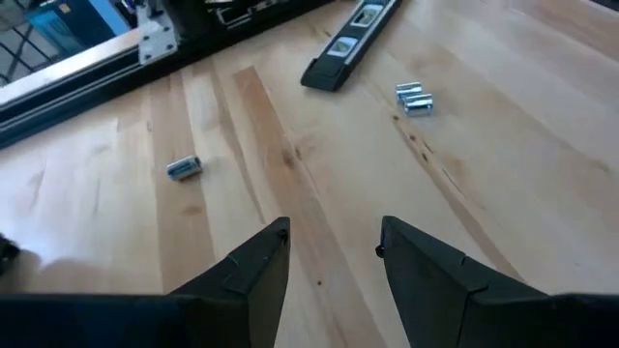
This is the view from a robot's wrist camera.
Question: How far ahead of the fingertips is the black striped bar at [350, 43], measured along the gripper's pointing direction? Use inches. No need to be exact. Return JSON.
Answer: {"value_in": 10}

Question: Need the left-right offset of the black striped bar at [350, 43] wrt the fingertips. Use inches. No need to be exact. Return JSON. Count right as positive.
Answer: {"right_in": 1}

